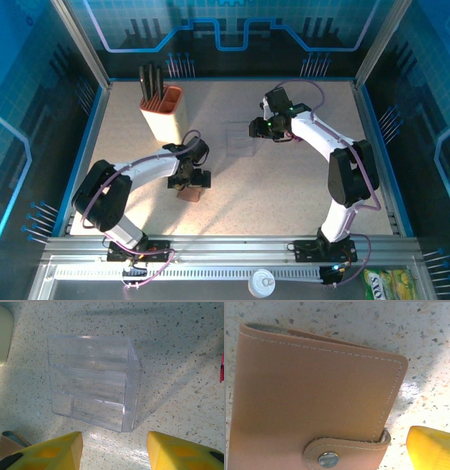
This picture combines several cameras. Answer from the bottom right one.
Q1. Looking at this photo, what's the depth of the card holder near (x=312, y=400)?
A1. About 80 mm

Q2. Point the gripper at the card holder near (x=312, y=400): going by the camera picture, up or down?
A2. Up

Q3. What's the camera depth reading for the metal snap near (x=328, y=459)?
A3. About 90 mm

Q4. Which side of the fingers is the metal snap near (x=328, y=459) on, and how far over?
A4. Right: 7 mm

